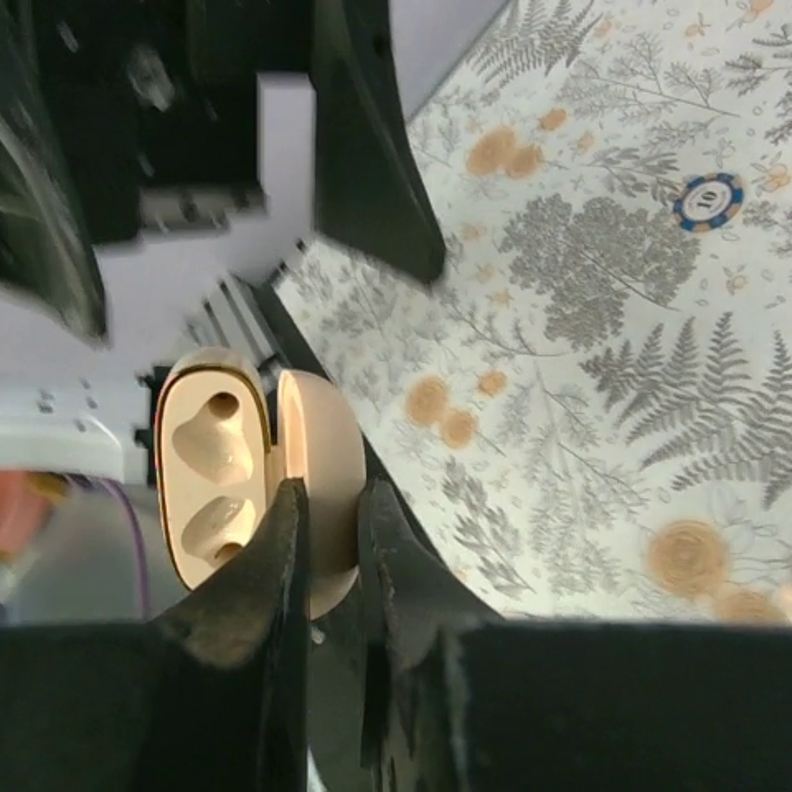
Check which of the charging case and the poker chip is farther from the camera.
the poker chip

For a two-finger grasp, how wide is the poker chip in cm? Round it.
4 cm

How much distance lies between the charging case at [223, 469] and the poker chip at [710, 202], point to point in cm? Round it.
40 cm

